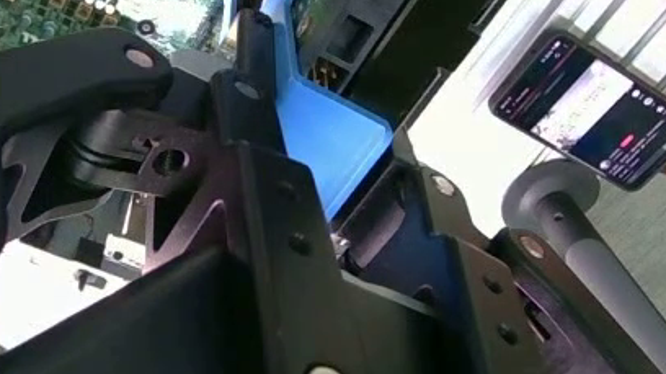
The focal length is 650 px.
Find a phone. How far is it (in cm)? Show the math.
Pixel: (568, 97)
Edge pixels: (569, 156), (621, 71)
Span in the image = √((621 − 569)² + (156 − 71)²) = 100 px
True span ≈ 7.7 cm
Depth = focal length × true span / span in the image = 650 × 7.7 / 100 = 50.0 cm
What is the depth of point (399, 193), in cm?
13.0
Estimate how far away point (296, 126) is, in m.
0.130
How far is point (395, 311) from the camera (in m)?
0.090
